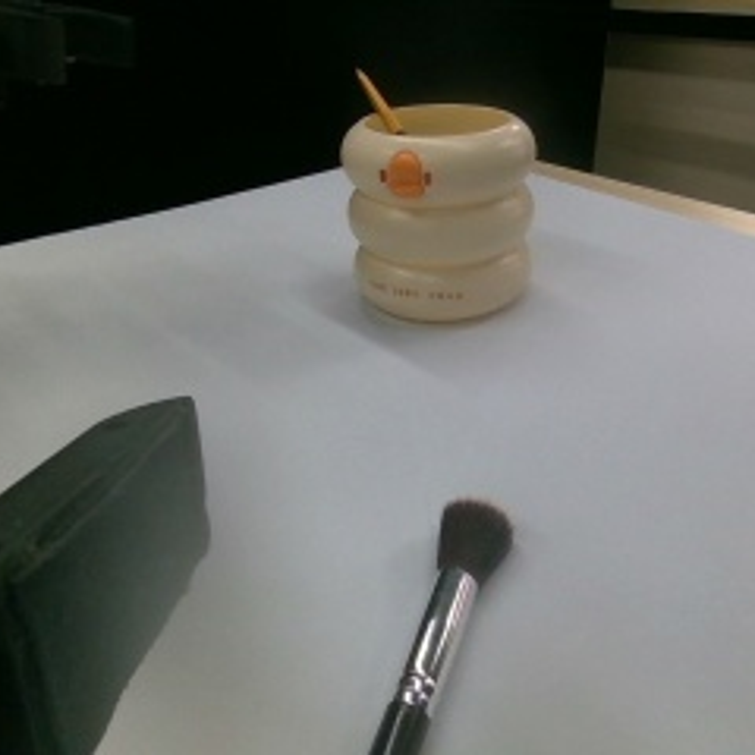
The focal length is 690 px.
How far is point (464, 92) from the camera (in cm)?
119.0
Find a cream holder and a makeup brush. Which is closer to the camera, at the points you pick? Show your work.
Cream holder: pixel (438, 212), depth ~ 33.8 cm
Makeup brush: pixel (473, 533), depth ~ 22.2 cm
Compare the depths: 22.2 < 33.8
Closer to the camera: makeup brush
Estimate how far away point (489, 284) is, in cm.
36.6
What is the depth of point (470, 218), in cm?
34.3
